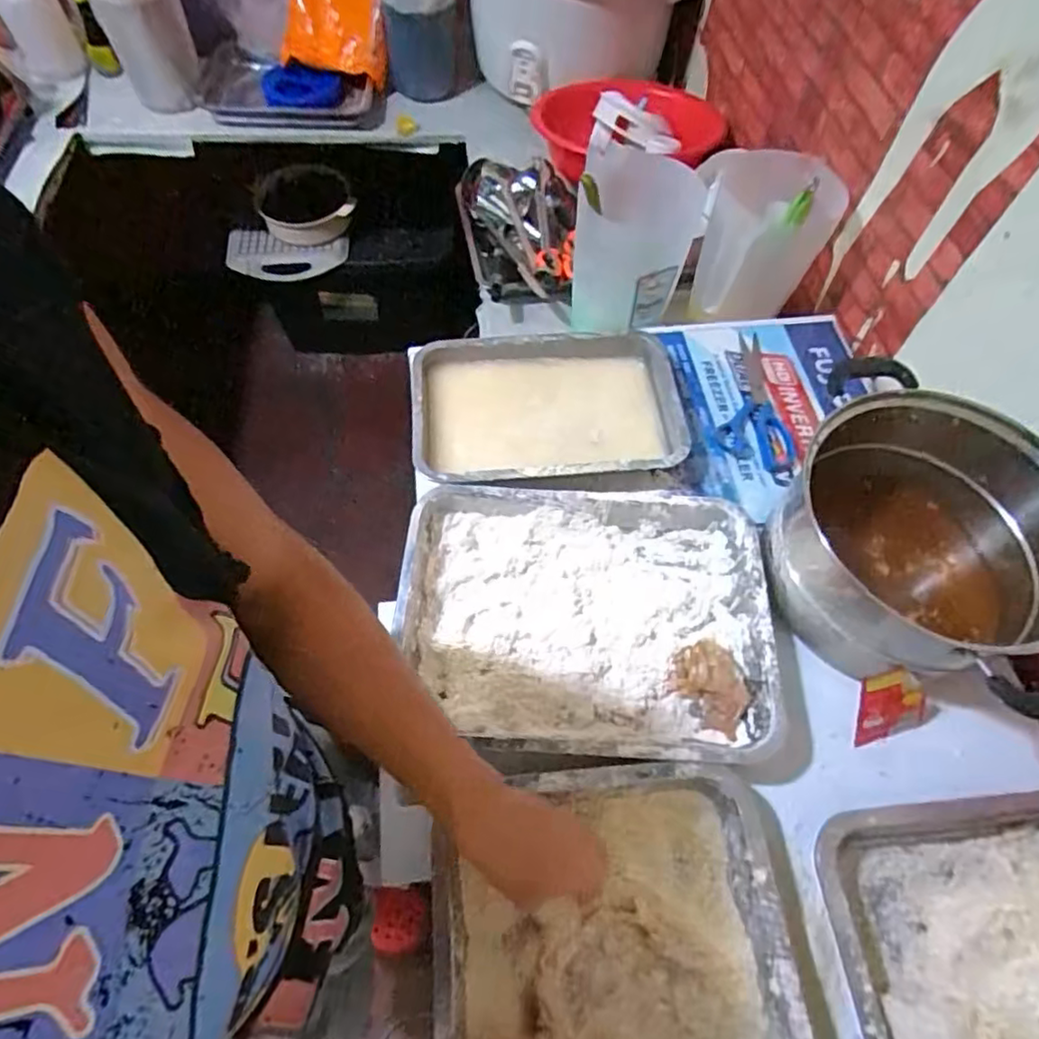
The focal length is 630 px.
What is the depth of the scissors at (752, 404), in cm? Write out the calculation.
Opposite edges: (740, 335), (785, 473)
True size across the view ≈ 17.9 cm
Size in the image = √((785 − 740)² + (473 − 335)²) = 145 px
Distance from the camera = focal length × true size ÷ size in the image = 630 × 17.9 ÷ 145 = 77.8 cm
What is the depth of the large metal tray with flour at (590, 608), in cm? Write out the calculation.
Opposite edges: (392, 631), (773, 629)
True size across the view ≈ 37.2 cm
Size in the image = √((773 − 392)² + (631 − 629)²) = 381 px
Distance from the camera = focal length × true size ÷ size in the image = 630 × 37.2 ÷ 381 = 61.5 cm
